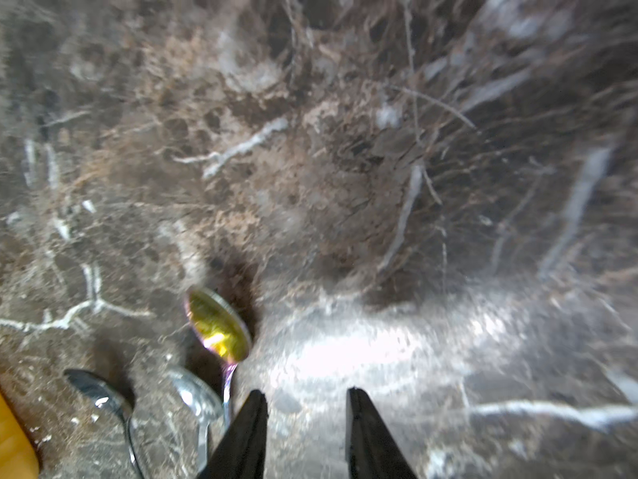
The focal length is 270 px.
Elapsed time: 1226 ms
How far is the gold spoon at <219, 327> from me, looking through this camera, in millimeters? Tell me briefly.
Around 128 mm.
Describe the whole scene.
A brown and grey marbled surface with white veins fills the view, with a bright light reflecting off it. Three spoons lie at the lower left, one of them with a shiny gold bowl, and part of a yellow-orange object shows at the left edge. Two dark gripper fingers reach in from the bottom.
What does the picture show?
A gripper is above a brown marbled surface with some spoons at the lower left.
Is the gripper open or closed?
The gripper is open.
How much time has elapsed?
1226 ms have elapsed.
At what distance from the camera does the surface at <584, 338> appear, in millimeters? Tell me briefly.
Close to 104 mm.
